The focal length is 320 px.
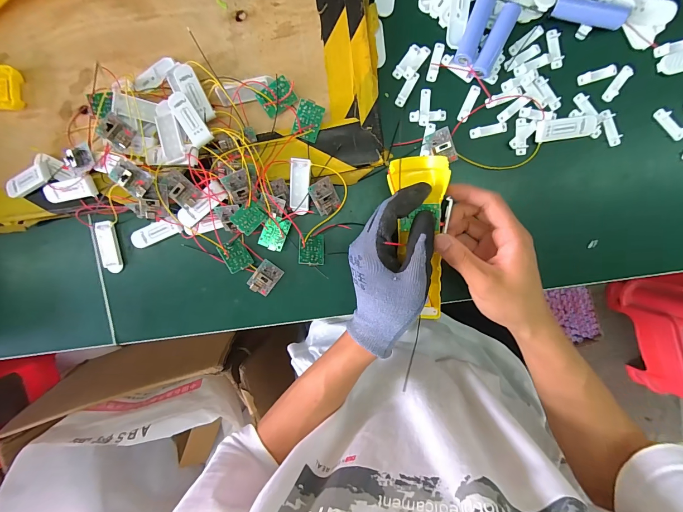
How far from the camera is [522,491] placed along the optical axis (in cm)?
23.8

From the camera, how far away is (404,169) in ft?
0.95

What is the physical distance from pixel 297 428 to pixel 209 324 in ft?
0.49

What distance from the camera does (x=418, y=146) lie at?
33.2 centimetres

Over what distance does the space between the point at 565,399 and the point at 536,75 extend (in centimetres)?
31.8

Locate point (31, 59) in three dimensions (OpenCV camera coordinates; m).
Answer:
(-0.318, -0.202, 0.324)

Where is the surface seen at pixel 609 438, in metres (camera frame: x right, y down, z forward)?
(0.247, 0.168, 0.291)

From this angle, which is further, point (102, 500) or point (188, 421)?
point (102, 500)

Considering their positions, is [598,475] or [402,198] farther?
[598,475]

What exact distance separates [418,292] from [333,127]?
0.18 meters

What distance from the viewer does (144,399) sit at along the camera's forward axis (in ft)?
2.44

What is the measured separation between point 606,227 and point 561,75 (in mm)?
164

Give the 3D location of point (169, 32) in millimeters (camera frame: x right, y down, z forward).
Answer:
(-174, -227, 319)

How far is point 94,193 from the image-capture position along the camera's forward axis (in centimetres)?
32.9

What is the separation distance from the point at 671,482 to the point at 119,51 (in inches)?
24.23

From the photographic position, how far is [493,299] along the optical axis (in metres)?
0.28

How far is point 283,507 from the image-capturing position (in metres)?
0.24

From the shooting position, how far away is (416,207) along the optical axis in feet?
0.92

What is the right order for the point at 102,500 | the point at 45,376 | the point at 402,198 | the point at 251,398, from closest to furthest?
the point at 402,198, the point at 251,398, the point at 102,500, the point at 45,376

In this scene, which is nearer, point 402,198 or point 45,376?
point 402,198

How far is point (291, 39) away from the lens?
0.32 meters

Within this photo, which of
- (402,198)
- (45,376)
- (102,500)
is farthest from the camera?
(45,376)

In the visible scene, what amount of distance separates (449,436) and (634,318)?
1.08 meters
